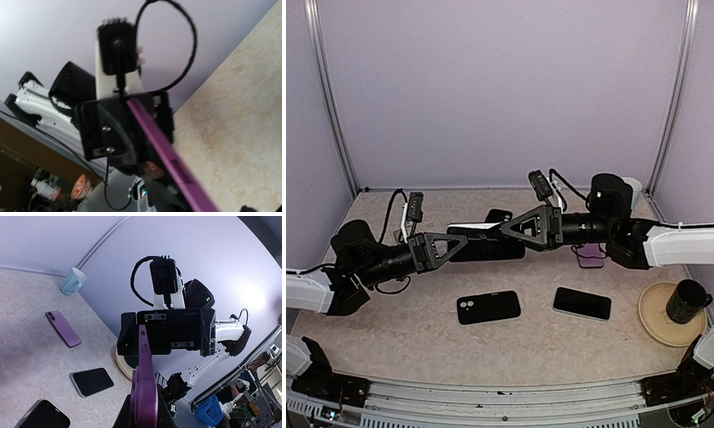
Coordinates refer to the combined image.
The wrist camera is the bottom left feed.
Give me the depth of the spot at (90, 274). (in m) 0.820
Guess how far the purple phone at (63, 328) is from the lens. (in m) 0.460
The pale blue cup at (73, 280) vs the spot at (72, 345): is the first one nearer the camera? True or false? False.
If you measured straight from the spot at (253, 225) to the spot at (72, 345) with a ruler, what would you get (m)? 3.203
